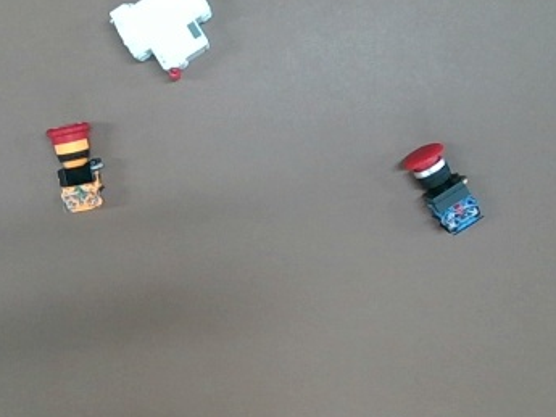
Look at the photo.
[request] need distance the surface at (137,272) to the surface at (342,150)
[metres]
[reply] It's about 0.222 metres.
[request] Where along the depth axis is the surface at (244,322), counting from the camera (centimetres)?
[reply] Its depth is about 59.4 centimetres.
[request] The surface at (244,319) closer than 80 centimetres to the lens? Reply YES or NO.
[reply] YES
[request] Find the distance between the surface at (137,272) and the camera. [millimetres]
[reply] 581 millimetres or so.
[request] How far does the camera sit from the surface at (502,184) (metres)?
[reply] Around 0.589 metres.
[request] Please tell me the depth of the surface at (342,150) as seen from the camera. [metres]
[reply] 0.576 metres.
